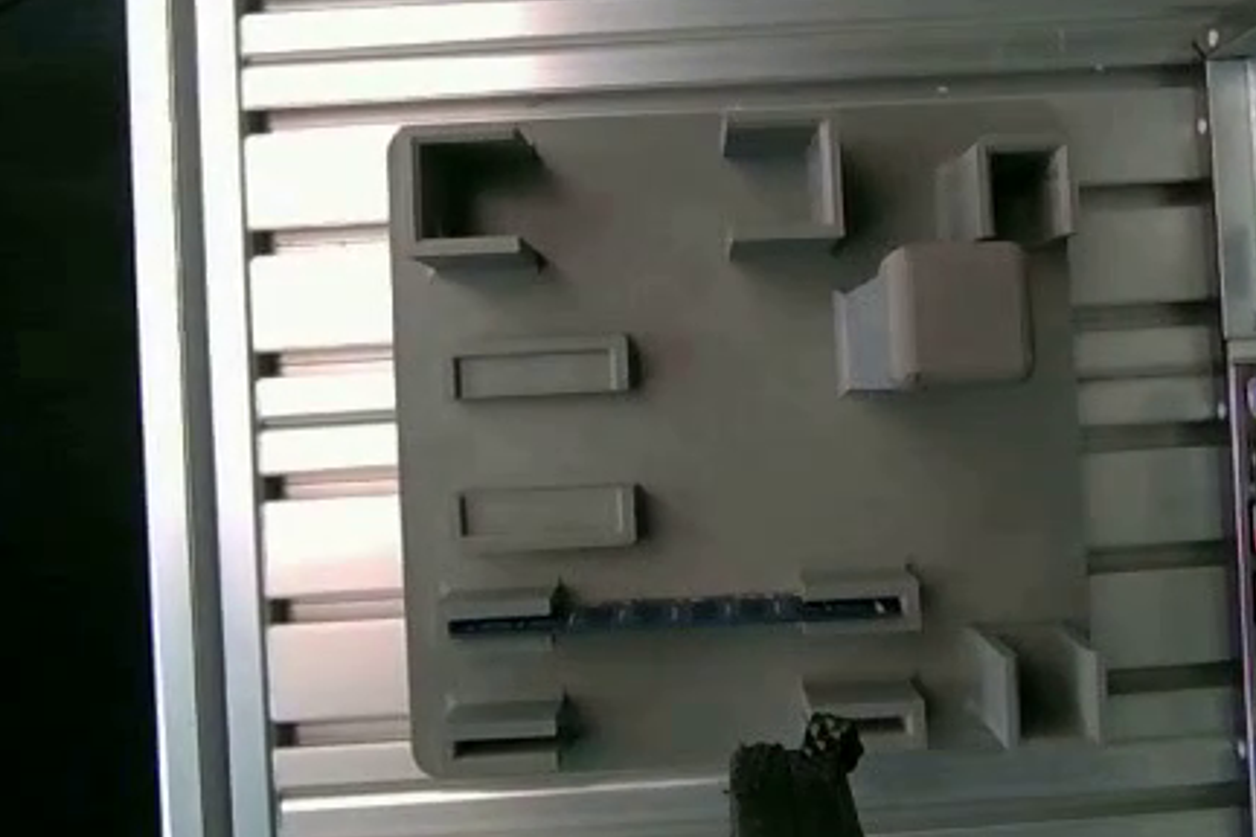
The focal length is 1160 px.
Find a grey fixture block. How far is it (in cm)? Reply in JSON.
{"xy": [940, 318], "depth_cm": 23.1}
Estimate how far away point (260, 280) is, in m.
0.374
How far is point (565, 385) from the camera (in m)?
0.359
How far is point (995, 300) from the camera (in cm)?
23.1
